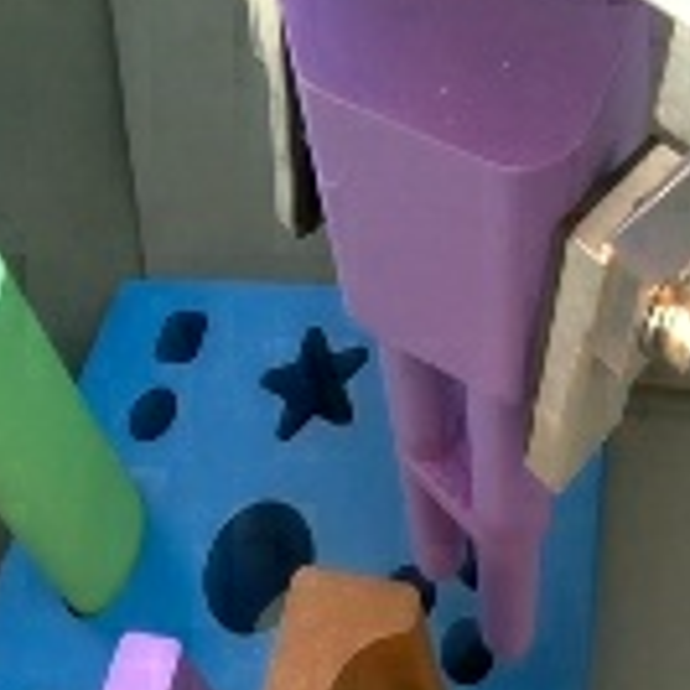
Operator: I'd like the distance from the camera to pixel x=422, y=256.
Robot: 13.6 cm
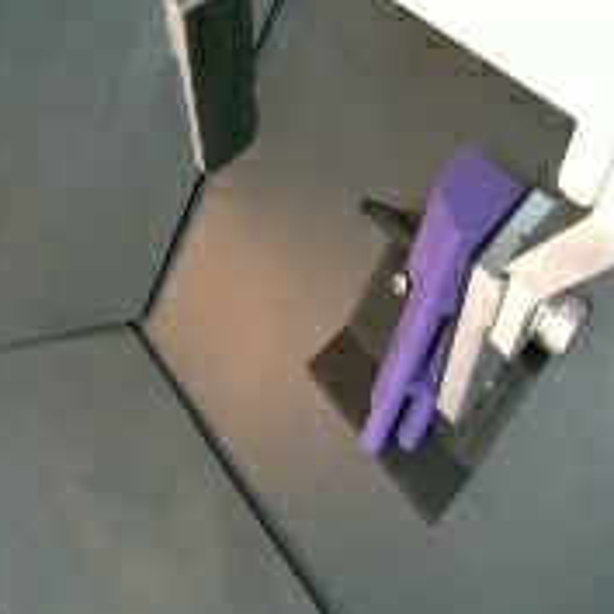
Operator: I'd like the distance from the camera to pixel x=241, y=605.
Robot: 41.9 cm
